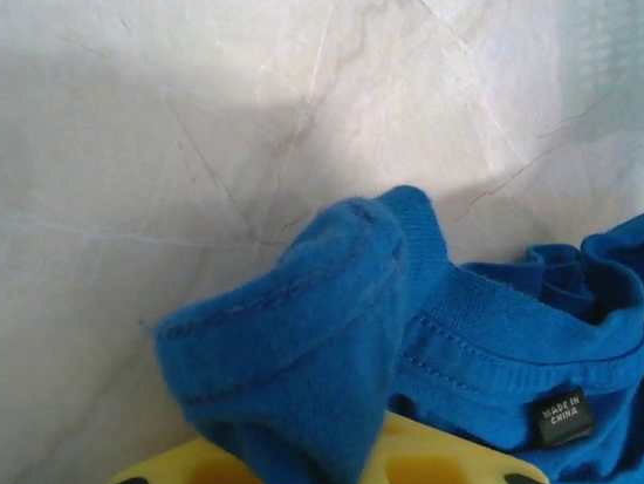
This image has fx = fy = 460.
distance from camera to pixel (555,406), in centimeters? 10.1 cm
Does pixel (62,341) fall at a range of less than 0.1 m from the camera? yes
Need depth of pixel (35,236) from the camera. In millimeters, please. 62 mm
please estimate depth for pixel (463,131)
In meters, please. 0.128 m
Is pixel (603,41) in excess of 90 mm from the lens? yes
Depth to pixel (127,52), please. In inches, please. 2.7 in
